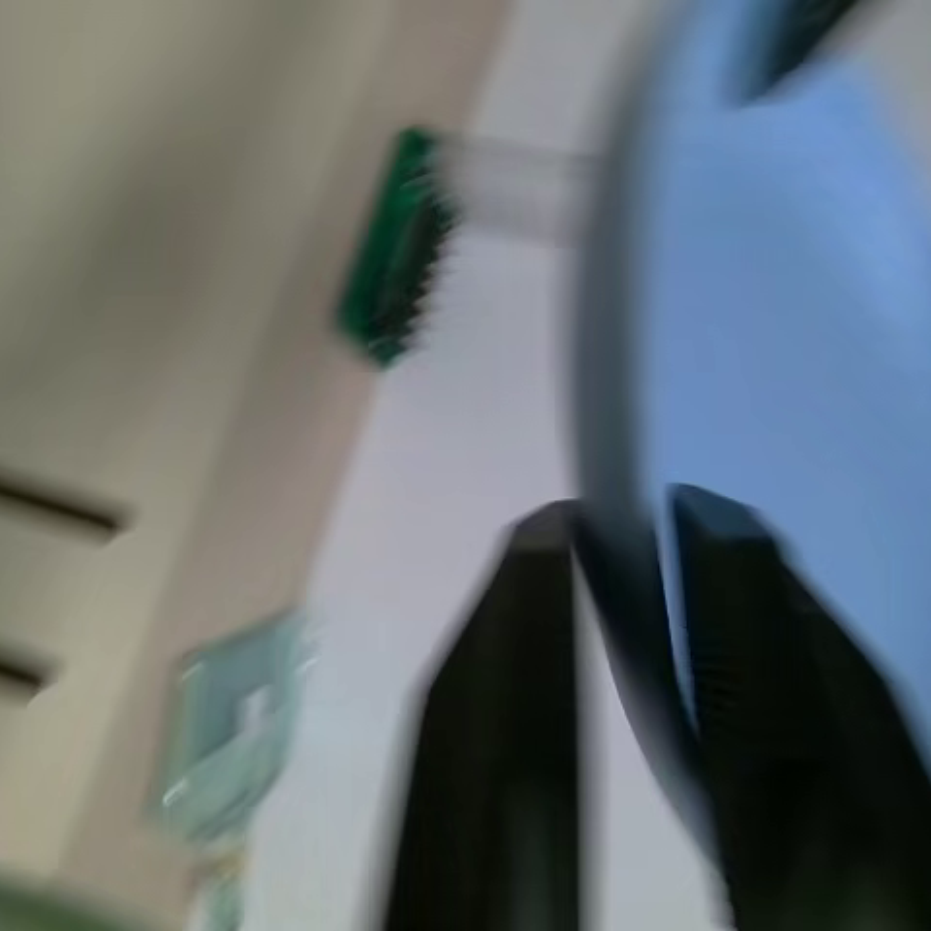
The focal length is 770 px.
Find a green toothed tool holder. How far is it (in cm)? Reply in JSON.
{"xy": [398, 270], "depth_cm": 53.0}
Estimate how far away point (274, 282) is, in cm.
41.8
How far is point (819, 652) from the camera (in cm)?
7.1
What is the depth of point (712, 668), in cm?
7.5
